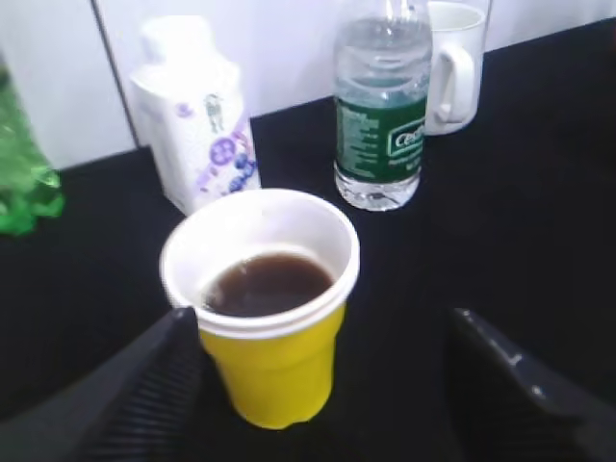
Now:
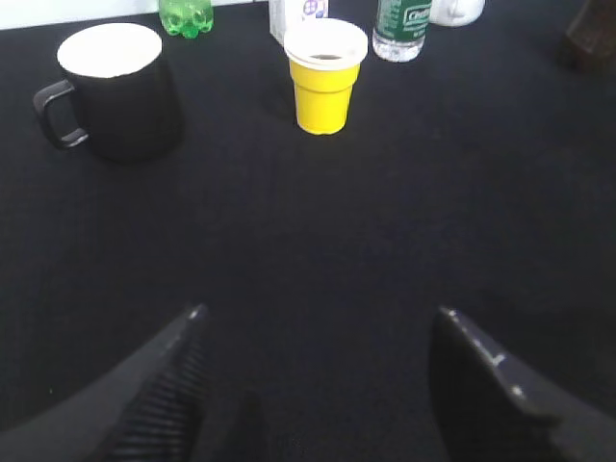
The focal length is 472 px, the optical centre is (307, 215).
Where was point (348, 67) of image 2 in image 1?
[332, 315]
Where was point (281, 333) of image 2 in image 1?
out of view
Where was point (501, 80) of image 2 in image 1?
[568, 215]
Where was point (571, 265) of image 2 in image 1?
out of view
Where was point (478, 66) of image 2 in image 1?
[518, 196]
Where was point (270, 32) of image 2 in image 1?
[164, 194]
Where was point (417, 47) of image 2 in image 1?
[413, 184]
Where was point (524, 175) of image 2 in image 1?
out of view
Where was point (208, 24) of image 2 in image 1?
[51, 205]
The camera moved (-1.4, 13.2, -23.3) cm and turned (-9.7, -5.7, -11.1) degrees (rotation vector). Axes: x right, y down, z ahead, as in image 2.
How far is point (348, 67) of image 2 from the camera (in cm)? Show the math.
Same point in image 1: (332, 315)
Lens distortion: small
Without the rotation = (332, 315) rotated by (9.7, 5.7, 11.1) degrees = (366, 242)
Parallax in y = 242 - 67 = 175 px
Pixels from centre = 242 - 215 = 27 px
Depth = (focal length * move down - pixels from centre * move ahead) / parallax = (472 * 13.2 - 27 * (-23.3)) / 175 = (6230.4 - (-629.1)) / 175 = 6859.5 / 175 = 39.2 cm
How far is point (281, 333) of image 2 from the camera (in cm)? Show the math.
Same point in image 1: out of view, so can't triangulate
Estimated depth ~ 31.2 cm
